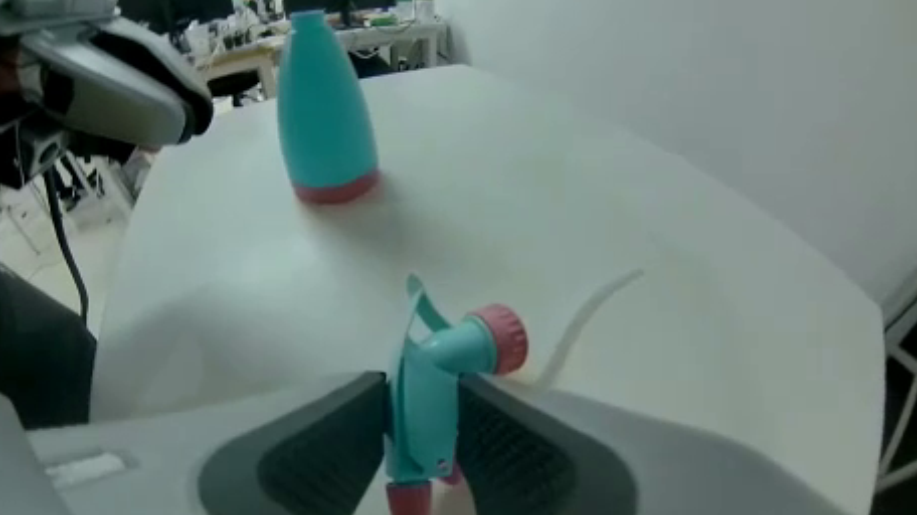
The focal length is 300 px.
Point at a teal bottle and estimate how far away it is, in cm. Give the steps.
Location: (324, 121)
Endpoints: (277, 114), (365, 100)
Size in pixels = √((365 - 277)² + (114 - 100)²) = 89 px
True size ≈ 6.9 cm
Distance = focal length · true size / size in pixels = 300 · 6.9 / 89 = 23.3 cm
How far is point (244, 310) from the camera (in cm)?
17.6
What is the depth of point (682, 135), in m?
0.811
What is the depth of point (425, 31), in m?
1.516
